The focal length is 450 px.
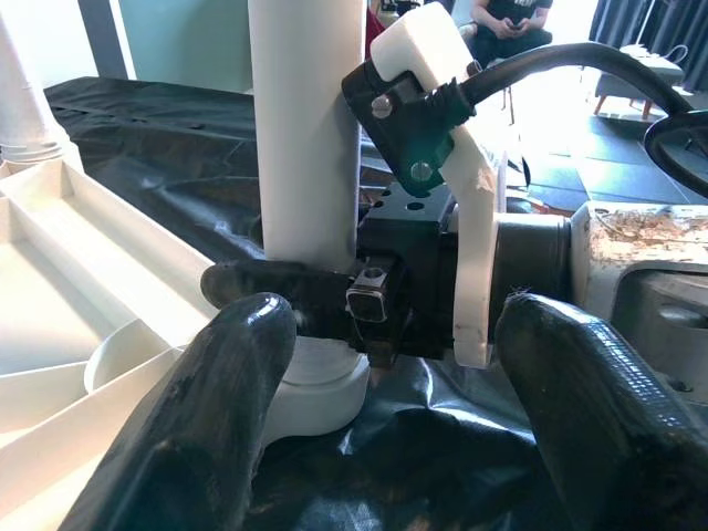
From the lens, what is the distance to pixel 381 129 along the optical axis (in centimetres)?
13.7

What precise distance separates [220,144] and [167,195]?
0.421 feet

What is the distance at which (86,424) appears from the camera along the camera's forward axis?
17.3 cm

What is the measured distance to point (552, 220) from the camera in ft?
0.486

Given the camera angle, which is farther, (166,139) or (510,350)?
(166,139)

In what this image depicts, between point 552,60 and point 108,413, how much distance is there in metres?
0.194

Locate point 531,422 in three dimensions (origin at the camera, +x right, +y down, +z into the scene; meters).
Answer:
(0.033, 0.030, 0.085)

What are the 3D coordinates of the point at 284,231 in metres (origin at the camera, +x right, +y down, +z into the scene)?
(-0.027, -0.012, 0.174)

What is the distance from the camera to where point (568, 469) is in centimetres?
7.2

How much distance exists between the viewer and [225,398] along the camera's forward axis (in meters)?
0.066

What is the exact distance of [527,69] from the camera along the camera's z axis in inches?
4.53

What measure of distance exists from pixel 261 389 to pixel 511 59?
10.0cm

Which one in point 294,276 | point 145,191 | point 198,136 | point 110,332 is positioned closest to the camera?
point 294,276

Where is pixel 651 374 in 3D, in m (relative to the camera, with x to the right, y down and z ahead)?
(0.042, 0.016, 0.064)

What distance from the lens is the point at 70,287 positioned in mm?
285

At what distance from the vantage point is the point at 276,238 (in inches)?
7.03

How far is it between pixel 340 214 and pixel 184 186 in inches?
11.28

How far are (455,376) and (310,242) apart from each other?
114 millimetres

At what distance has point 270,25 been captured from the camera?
140mm

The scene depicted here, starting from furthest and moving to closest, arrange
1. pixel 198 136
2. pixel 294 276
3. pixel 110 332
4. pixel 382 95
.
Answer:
pixel 198 136
pixel 110 332
pixel 294 276
pixel 382 95

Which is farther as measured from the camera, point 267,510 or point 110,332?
point 110,332

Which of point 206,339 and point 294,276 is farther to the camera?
point 294,276

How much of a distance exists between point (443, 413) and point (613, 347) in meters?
0.158
